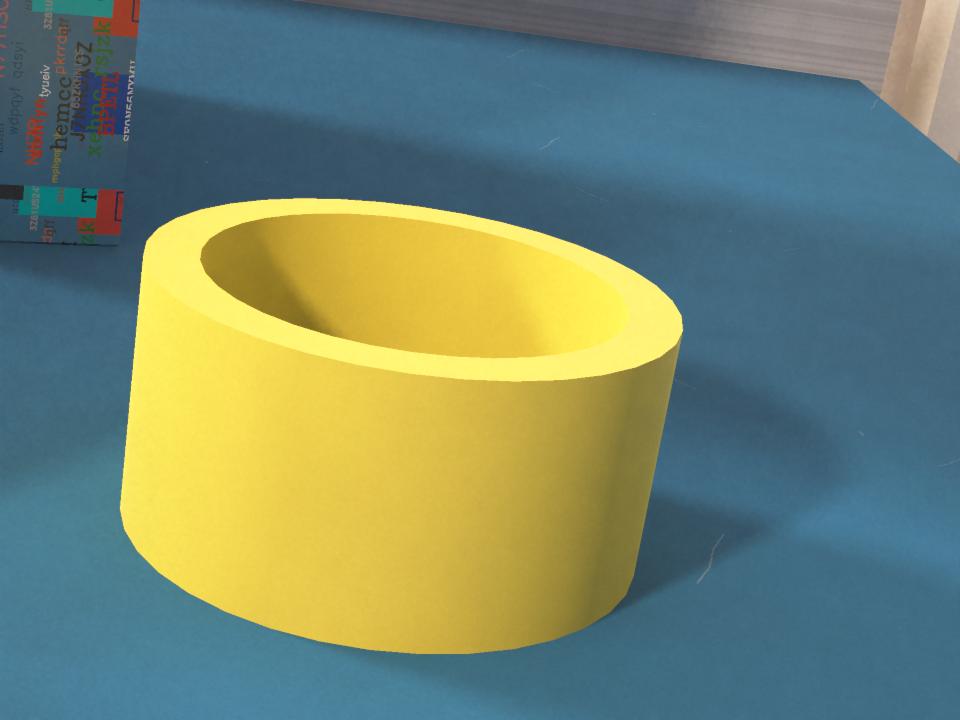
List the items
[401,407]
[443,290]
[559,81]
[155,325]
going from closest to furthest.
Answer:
[401,407]
[155,325]
[443,290]
[559,81]

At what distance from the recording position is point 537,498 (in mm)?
292

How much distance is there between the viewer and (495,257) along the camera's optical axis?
0.358 m

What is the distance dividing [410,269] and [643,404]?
0.076 m

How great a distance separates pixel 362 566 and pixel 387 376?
0.032 meters

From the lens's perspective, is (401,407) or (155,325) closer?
(401,407)

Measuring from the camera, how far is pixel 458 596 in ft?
0.963

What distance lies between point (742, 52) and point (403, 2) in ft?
0.534

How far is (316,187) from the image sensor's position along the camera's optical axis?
551 millimetres

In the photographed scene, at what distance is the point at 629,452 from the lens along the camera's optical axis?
0.305 m

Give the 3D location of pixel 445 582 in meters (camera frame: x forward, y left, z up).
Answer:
(0.292, 0.005, -0.036)

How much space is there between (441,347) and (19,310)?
10.8 centimetres

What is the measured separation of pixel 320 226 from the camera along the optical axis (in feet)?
1.160

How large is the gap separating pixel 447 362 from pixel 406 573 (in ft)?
0.113

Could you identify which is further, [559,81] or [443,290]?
[559,81]

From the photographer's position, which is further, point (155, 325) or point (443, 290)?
point (443, 290)

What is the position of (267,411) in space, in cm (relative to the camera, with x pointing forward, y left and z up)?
(28.5, 3.3, -0.8)

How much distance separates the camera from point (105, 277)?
1.460 feet

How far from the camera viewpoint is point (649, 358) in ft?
0.989

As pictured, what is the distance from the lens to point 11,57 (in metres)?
0.441

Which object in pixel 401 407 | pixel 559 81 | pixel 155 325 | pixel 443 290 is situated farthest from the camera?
pixel 559 81

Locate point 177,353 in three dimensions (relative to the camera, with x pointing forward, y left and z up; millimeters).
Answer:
(296, 49, 1)

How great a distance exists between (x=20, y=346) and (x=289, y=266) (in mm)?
77
